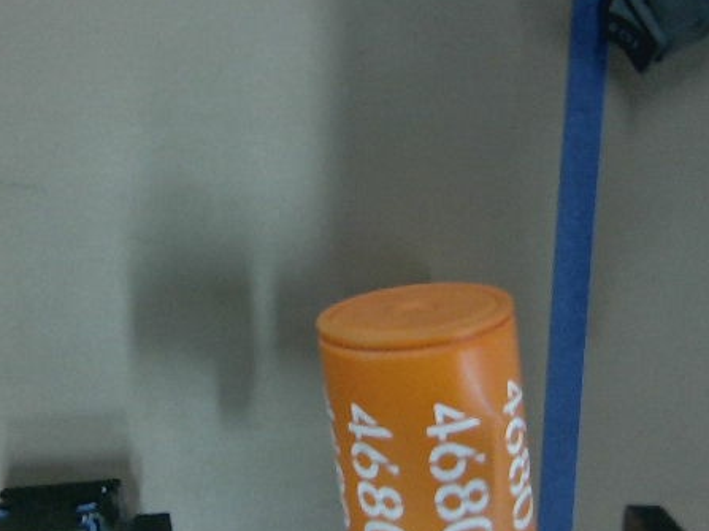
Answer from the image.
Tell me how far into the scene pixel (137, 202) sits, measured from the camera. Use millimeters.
About 186mm

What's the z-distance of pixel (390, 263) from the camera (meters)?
About 0.193m

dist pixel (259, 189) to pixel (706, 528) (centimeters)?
About 15.7cm

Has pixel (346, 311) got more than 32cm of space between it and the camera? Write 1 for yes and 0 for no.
0

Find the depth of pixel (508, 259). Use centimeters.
About 19.4cm

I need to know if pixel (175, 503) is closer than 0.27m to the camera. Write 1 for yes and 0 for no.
1

